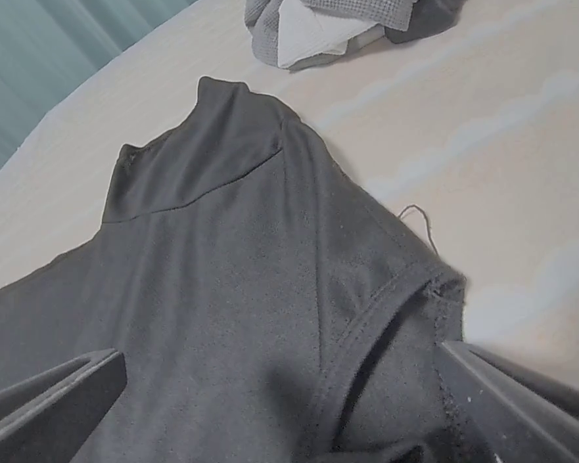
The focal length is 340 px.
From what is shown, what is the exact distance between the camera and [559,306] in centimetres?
9.5

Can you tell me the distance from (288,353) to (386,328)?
0.04m

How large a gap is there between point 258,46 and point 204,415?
30.4 centimetres

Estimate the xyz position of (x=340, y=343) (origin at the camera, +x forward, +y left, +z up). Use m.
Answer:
(0.118, -0.018, -0.040)

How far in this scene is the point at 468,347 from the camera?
0.09 meters

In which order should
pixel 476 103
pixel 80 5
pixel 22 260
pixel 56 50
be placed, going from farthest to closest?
pixel 56 50
pixel 80 5
pixel 22 260
pixel 476 103

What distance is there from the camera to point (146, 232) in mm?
220

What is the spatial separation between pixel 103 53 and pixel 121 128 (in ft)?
4.35

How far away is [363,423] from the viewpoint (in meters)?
0.10

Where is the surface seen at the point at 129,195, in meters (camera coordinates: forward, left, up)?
(0.260, 0.130, 0.027)

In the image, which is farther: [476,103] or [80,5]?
[80,5]

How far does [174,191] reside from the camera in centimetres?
22.9

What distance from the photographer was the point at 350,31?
0.21 meters

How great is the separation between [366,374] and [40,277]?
30.3 cm

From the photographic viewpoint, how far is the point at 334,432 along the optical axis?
4.05 inches

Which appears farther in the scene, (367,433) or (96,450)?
(96,450)

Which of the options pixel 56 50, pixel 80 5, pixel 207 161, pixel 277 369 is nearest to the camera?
pixel 277 369

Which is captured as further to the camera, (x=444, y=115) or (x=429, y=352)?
(x=444, y=115)

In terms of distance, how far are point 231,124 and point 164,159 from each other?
0.221 ft

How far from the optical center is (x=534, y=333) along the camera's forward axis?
95 mm

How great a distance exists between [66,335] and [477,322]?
23.5 centimetres

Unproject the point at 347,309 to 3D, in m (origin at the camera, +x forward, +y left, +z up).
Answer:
(0.124, -0.021, -0.029)

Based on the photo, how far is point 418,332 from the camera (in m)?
0.11
